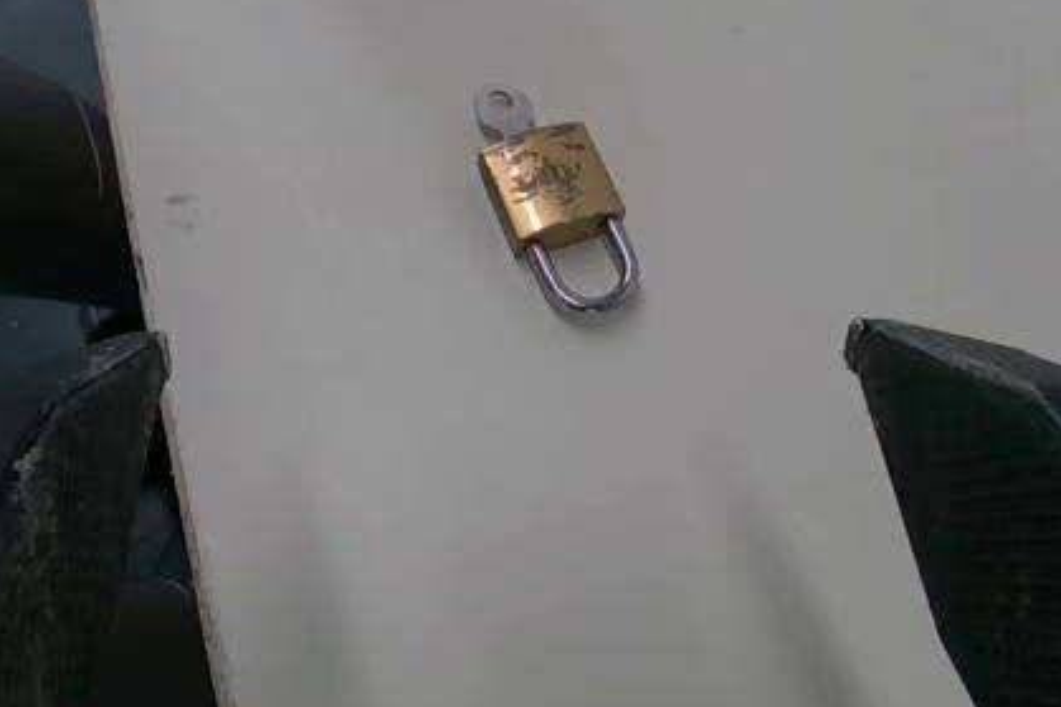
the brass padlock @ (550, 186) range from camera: 202 mm
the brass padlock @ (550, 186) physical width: 24 mm
